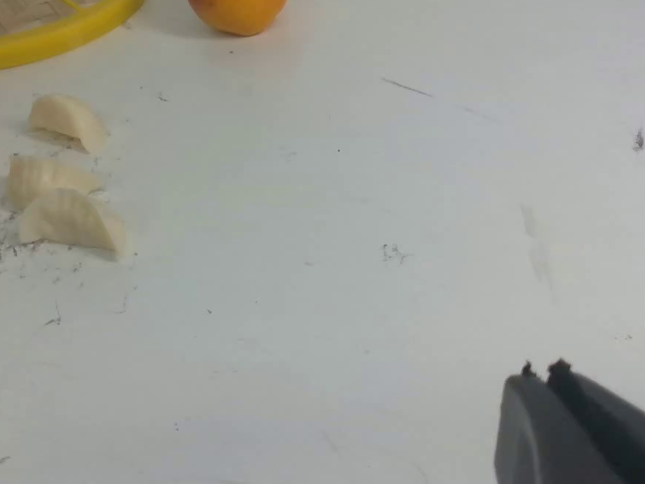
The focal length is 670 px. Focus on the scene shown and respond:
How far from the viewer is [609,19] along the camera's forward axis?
45.9 centimetres

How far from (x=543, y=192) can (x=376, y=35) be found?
0.199 metres

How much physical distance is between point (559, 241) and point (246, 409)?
160 millimetres

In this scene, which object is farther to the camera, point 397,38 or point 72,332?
point 397,38

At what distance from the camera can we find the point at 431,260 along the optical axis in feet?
1.022

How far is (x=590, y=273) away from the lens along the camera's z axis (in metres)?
0.297

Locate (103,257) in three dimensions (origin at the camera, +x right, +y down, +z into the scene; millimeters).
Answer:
(-113, 8, 337)

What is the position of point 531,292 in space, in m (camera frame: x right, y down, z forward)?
(0.089, 0.021, 0.292)

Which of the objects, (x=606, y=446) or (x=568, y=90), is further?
(x=568, y=90)

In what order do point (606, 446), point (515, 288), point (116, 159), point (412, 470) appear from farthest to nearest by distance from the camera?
point (116, 159), point (515, 288), point (412, 470), point (606, 446)

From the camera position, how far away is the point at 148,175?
38.7 cm

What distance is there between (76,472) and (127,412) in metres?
0.030

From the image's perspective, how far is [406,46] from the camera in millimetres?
463

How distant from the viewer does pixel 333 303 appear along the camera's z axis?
0.979 feet

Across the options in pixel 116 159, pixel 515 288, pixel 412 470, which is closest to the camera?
pixel 412 470

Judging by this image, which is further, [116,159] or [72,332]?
[116,159]

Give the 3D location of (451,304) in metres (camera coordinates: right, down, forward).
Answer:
(0.055, 0.027, 0.291)

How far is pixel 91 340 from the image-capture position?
0.296 meters

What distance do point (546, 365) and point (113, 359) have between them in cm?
17.9

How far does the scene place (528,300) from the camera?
0.947 ft

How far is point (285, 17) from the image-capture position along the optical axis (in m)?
0.518

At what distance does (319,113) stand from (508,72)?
0.118 m

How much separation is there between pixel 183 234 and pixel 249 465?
0.461 ft
